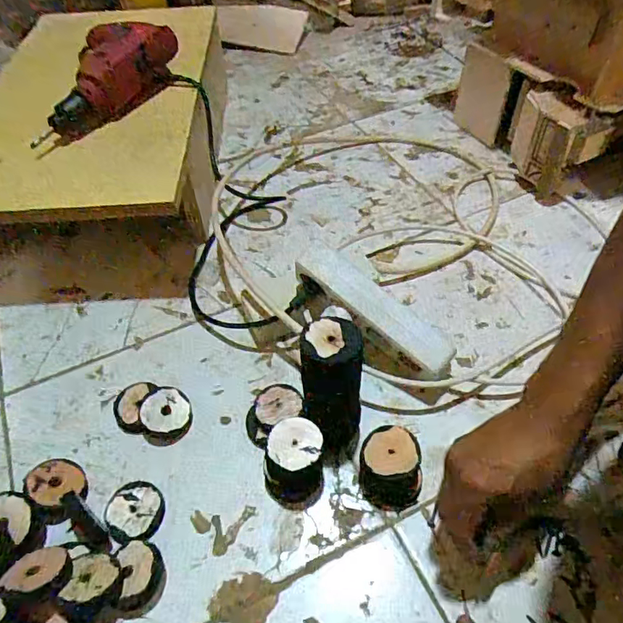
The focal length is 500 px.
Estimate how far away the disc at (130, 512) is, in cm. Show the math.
Endpoints: (134, 481), (134, 540)
Real span ≈ 5.4 cm
Apparent span = 540 − 481 = 59 px
Distance from the camera = focal length × real span / apparent span = 500 × 5.4 / 59 = 45.8 cm
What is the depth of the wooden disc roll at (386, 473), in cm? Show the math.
Endpoints: (390, 425), (390, 511)
Real span ≈ 7.8 cm
Apparent span = 511 − 425 = 86 px
Distance from the camera = focal length × real span / apparent span = 500 × 7.8 / 86 = 45.3 cm
